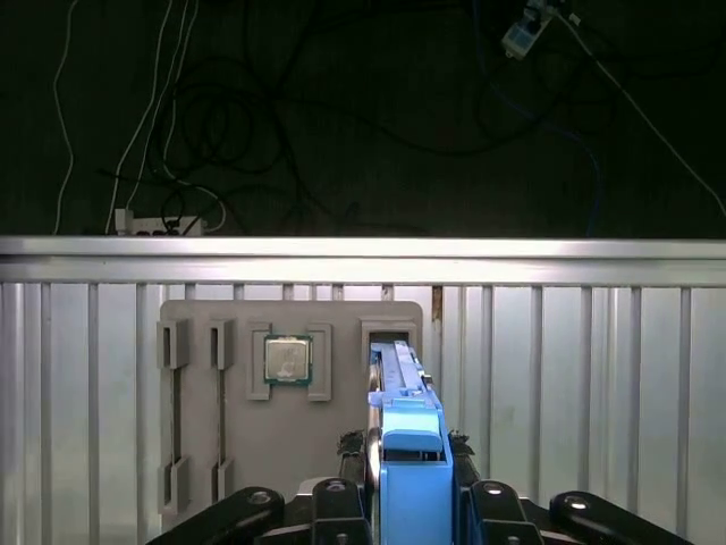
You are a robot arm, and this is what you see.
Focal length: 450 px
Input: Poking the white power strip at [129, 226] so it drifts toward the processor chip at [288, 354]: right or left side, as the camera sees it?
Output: Left.
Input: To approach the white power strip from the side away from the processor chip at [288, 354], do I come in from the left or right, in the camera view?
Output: Left.
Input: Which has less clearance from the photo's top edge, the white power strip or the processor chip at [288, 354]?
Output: The white power strip.
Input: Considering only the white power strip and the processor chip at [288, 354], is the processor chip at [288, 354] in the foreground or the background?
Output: The foreground.
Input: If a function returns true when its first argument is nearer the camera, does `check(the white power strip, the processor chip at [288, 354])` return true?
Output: No.
